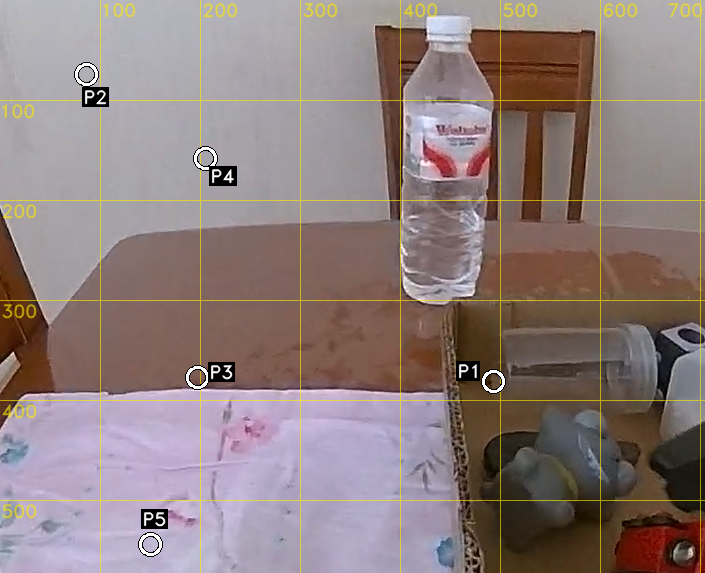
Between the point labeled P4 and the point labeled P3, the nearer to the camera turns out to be the point labeled P3.
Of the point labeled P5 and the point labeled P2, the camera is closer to the point labeled P5.
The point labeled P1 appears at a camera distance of 396 mm.
